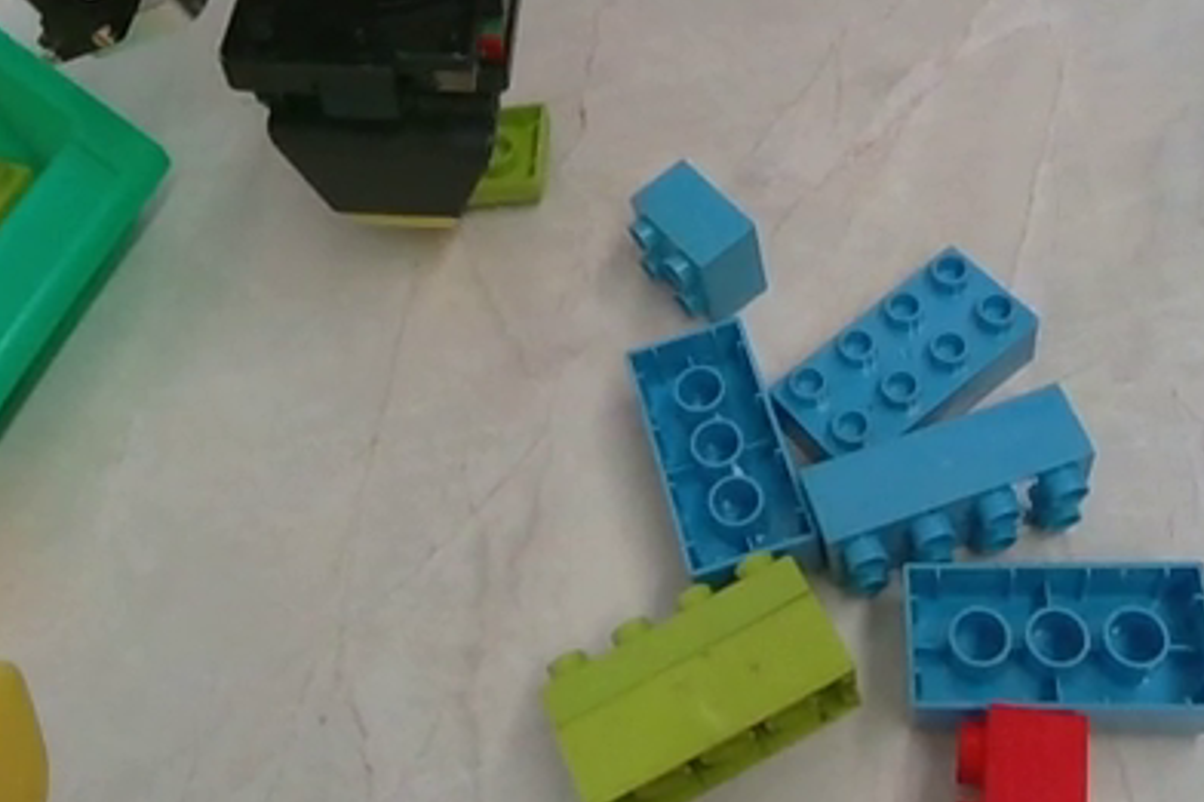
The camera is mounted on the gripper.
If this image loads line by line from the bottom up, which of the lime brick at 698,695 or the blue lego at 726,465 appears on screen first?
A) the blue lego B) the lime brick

B)

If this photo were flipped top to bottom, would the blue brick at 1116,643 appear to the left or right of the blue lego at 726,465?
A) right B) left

A)

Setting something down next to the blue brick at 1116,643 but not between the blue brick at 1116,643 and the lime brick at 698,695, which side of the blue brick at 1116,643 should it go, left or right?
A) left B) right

B)

